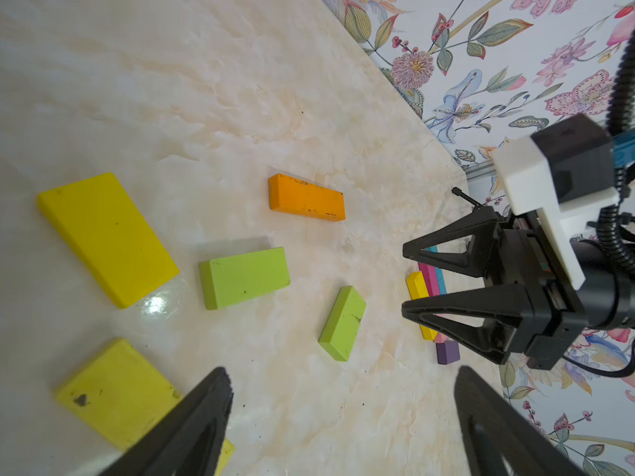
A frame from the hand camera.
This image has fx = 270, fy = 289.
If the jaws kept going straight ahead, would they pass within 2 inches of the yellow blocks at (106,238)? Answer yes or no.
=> No
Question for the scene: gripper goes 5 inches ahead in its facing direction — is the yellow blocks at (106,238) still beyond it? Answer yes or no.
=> No
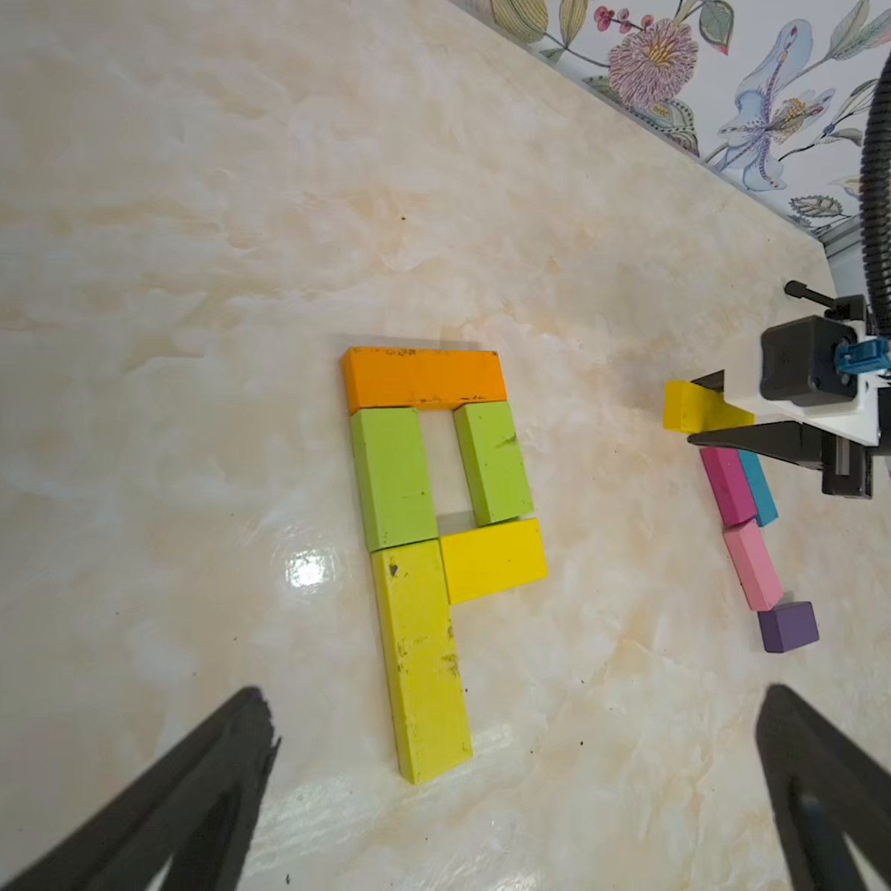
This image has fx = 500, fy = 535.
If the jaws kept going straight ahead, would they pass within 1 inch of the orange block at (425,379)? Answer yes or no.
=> No
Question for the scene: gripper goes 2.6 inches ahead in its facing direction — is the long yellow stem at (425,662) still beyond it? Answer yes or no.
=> Yes
